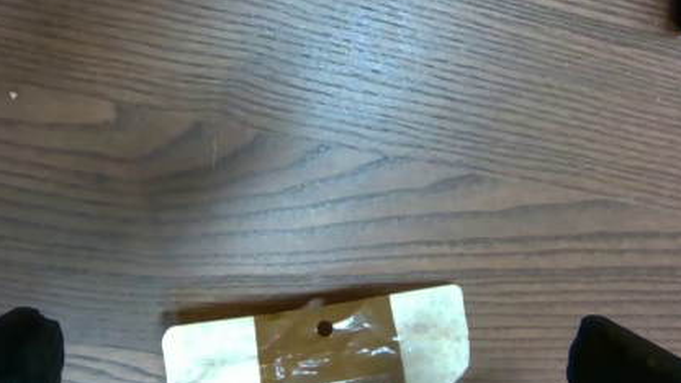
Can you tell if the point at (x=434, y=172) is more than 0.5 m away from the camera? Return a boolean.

false

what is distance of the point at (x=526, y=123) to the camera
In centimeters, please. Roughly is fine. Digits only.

28

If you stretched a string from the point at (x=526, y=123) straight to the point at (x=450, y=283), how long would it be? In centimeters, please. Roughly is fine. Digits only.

10

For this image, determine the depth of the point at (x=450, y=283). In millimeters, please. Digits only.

300

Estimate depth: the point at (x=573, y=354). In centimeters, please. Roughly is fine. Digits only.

10

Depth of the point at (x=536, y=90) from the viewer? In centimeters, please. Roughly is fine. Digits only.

28

